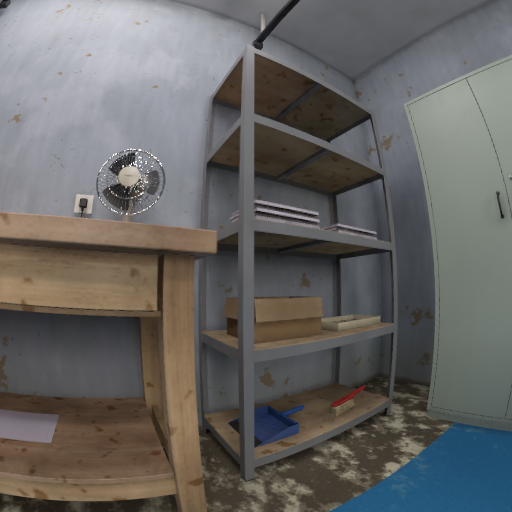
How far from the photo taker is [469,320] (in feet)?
3.093

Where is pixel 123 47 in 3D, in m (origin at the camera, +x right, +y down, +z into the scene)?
(-0.773, -1.216, 1.083)

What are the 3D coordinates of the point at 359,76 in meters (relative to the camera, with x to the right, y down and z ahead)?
(1.023, -1.775, 2.083)

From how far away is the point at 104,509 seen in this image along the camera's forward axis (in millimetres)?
454

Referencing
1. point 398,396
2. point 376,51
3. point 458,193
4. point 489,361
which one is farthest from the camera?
point 376,51

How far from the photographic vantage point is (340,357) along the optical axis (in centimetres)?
160.7

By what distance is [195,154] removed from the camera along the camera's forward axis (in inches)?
49.66

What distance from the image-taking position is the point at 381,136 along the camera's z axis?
1.922 m

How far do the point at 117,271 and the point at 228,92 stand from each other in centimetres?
124.2

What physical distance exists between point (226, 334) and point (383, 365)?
1.413 meters

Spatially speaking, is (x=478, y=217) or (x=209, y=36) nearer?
(x=478, y=217)

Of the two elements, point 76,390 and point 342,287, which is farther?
point 342,287

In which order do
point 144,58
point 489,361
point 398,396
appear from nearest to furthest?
point 489,361
point 144,58
point 398,396

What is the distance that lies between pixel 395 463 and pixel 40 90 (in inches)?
91.78

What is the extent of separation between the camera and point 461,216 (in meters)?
1.015

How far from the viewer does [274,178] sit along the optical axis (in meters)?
1.485

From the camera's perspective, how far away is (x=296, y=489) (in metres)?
0.666

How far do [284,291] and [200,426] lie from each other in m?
0.840

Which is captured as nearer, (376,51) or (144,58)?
(144,58)

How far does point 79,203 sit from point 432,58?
258.3 centimetres

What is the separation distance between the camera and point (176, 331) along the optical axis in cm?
53.4

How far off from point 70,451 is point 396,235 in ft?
7.145

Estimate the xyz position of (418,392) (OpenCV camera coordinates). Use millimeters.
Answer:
(1071, 899, 1369)
